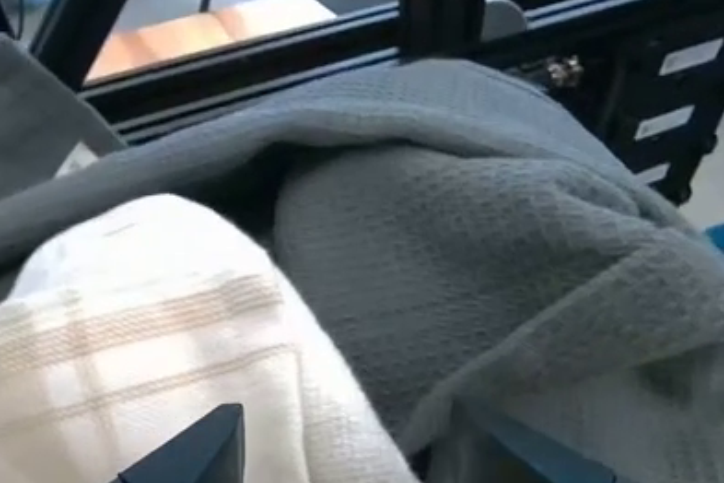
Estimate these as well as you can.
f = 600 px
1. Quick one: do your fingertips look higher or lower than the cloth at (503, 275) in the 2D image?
Lower.
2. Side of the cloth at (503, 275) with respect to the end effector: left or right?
Right.
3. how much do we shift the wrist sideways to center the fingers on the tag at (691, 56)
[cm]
Right: 22.8 cm.
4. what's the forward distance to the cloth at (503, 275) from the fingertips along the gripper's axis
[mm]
36 mm.
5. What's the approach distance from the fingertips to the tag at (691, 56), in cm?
29.8 cm.
